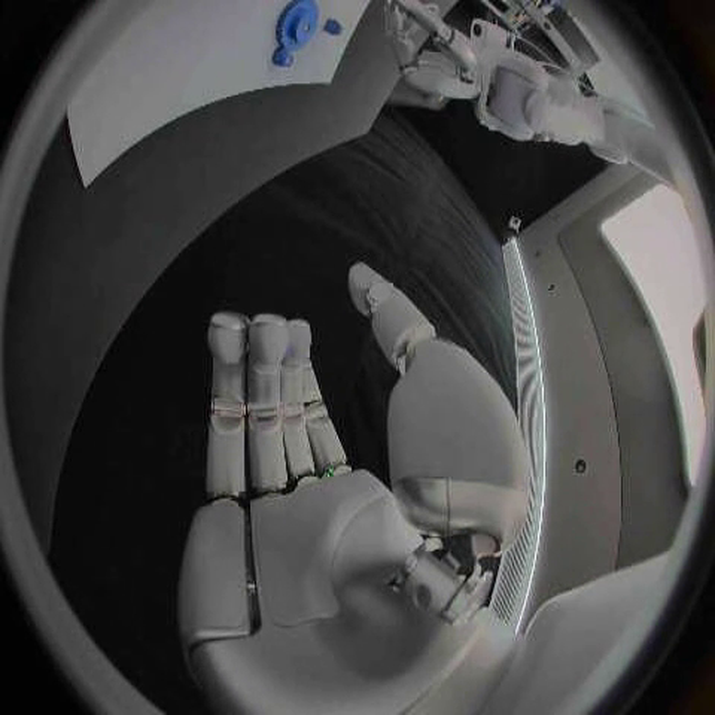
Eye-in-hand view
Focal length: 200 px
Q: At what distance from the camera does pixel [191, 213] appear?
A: 199 mm
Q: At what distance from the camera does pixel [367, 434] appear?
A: 586 mm
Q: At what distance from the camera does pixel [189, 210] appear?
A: 193 mm
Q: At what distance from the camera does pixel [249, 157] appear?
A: 234 mm
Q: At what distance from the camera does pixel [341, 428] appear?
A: 552 mm
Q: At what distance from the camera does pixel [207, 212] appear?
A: 231 mm
